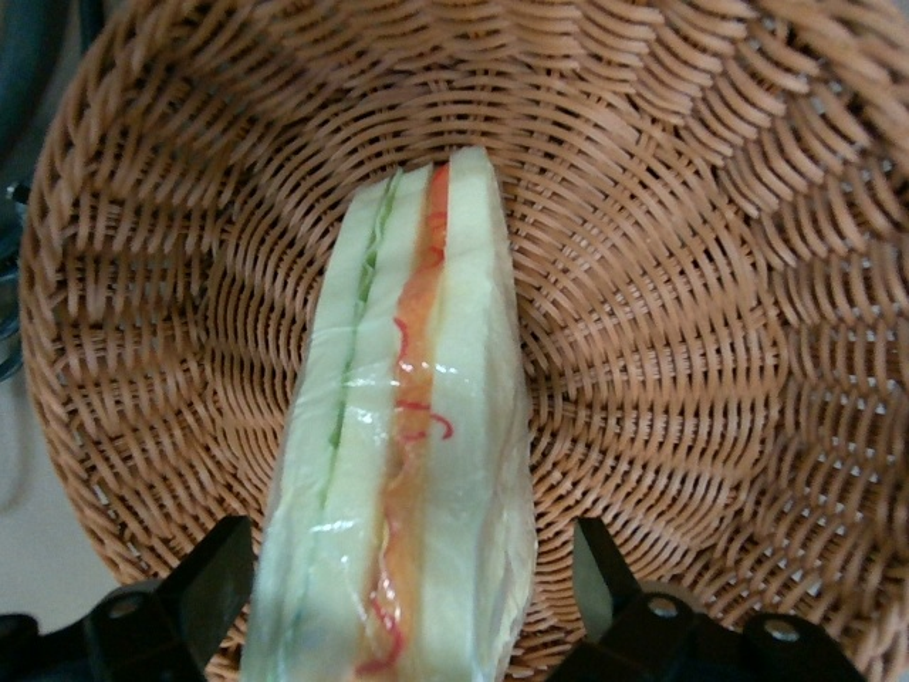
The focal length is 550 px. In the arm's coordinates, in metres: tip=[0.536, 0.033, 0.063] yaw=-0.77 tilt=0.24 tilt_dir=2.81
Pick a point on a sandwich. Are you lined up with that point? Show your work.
Sandwich: pixel (414, 471)
Going straight down, the gripper lands at: (453, 452)
Gap right in the picture ~ 0.010 m (as if seen from straight overhead; perspective puts the point's pixel left of the landing spot)
Gap up in the picture ~ 0.035 m (as if seen from straight overhead; perspective puts the point's pixel below the landing spot)
Picture right, in the arm's axes = (cos(yaw), sin(yaw)) = (cos(-0.77), sin(-0.77)) = (0.718, -0.696)
Picture up, in the arm's axes = (-sin(yaw), cos(yaw)) = (0.696, 0.718)
Move = gap right * picture right + gap up * picture up = 0.010 * (0.718, -0.696) + 0.035 * (0.696, 0.718) = (0.032, 0.018) m
Target = tip + move = (0.536, 0.033) + (0.032, 0.018) = (0.568, 0.051) m
Distance to move = sqrt(0.032**2 + 0.018**2) = 0.037 m
Lined up (within 0.02 m)? 0.037 >= 0.02, so no
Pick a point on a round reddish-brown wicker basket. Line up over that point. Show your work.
Round reddish-brown wicker basket: pixel (681, 284)
Going straight down, the gripper lands at: (453, 452)
Gap right in the picture ~ 0.076 m
Gap up in the picture ~ 0.065 m
Picture right, in the arm's axes = (cos(yaw), sin(yaw)) = (cos(-0.77), sin(-0.77)) = (0.718, -0.696)
Picture up, in the arm's axes = (-sin(yaw), cos(yaw)) = (0.696, 0.718)
Move = gap right * picture right + gap up * picture up = 0.076 * (0.718, -0.696) + 0.065 * (0.696, 0.718) = (0.100, -0.006) m
Target = tip + move = (0.536, 0.033) + (0.100, -0.006) = (0.636, 0.027) m
Distance to move = sqrt(0.100**2 + (-0.006)**2) = 0.100 m
Lined up before the move (within 0.02 m)? 0.100 >= 0.02, so no
